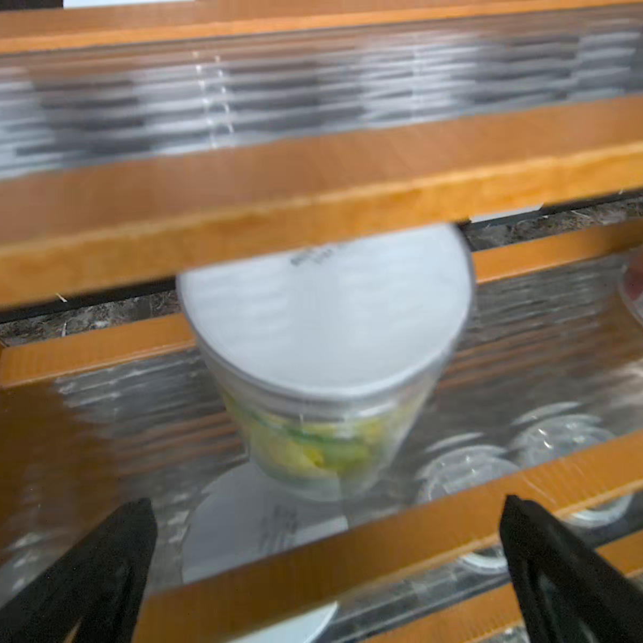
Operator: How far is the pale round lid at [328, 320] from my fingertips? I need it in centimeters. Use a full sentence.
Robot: Distance from the claw tips to the pale round lid at [328, 320] is estimated at 4.9 cm.
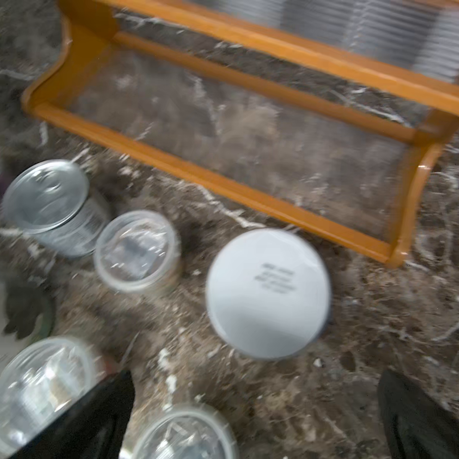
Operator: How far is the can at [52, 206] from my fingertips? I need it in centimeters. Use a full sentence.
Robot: Distance from the claw tips to the can at [52, 206] is estimated at 25.0 cm.
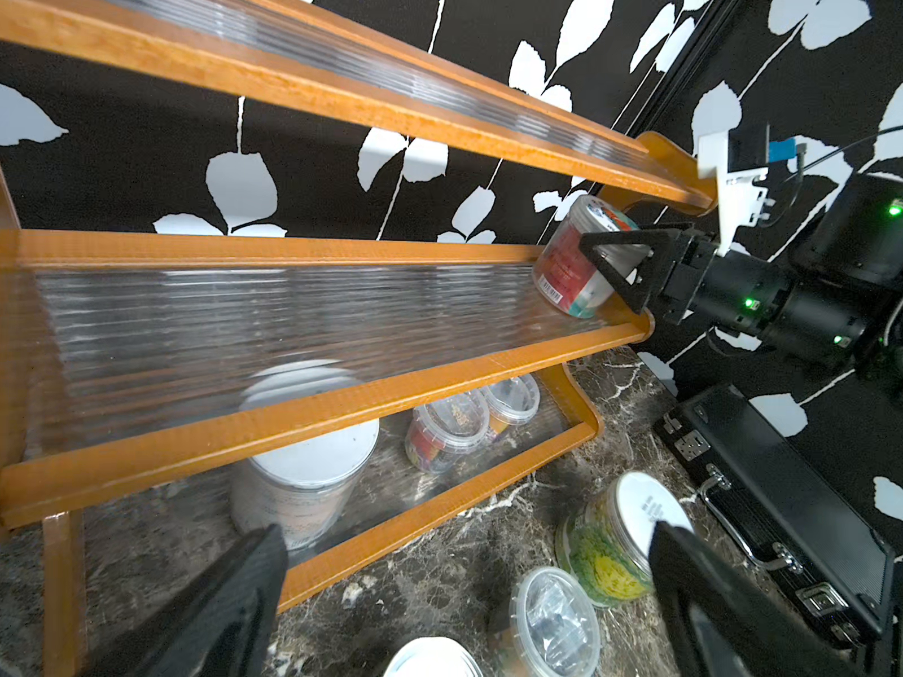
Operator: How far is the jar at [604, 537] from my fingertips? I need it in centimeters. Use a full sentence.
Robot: Distance from the claw tips to the jar at [604, 537] is estimated at 28.8 cm.
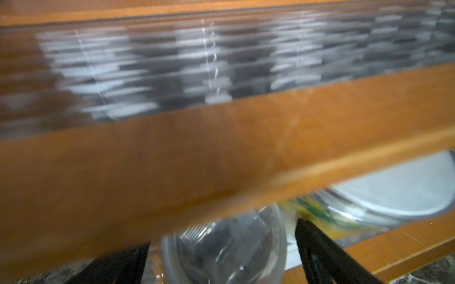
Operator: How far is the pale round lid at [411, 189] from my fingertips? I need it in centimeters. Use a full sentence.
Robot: Distance from the claw tips to the pale round lid at [411, 189] is estimated at 8.8 cm.
